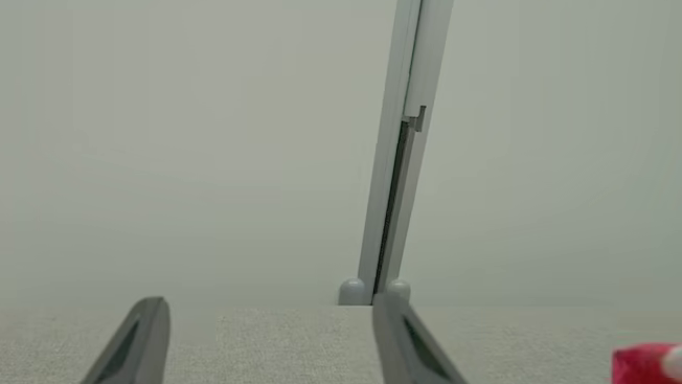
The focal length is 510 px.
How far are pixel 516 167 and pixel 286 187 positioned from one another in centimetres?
33.7

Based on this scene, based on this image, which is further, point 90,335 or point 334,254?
point 334,254

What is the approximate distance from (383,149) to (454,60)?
0.14 m

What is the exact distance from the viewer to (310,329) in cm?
41.2

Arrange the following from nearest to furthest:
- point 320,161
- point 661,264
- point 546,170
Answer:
point 320,161, point 546,170, point 661,264

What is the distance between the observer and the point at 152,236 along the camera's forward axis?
2.319ft

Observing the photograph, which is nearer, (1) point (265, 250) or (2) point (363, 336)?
(2) point (363, 336)

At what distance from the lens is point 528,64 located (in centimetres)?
75.0

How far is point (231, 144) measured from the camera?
697 mm

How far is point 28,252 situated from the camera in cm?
67.4

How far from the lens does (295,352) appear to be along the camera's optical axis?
368 millimetres

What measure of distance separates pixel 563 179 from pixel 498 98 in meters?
0.17

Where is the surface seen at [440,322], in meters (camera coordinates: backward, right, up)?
(-0.452, 0.088, -0.116)

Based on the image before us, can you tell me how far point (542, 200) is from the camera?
2.680 feet

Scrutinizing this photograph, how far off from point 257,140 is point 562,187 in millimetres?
461

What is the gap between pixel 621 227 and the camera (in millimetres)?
858

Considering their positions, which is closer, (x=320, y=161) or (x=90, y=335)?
(x=90, y=335)

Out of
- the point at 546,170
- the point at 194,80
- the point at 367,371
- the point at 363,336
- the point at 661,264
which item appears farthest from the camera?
the point at 661,264

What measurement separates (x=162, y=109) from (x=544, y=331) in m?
0.51

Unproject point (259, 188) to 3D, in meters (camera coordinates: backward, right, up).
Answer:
(-0.722, -0.113, 0.004)

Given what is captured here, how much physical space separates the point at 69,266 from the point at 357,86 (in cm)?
47.4

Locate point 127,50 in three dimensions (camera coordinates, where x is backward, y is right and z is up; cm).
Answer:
(-63.7, -26.2, 17.3)

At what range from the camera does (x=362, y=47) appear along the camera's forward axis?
2.302 ft
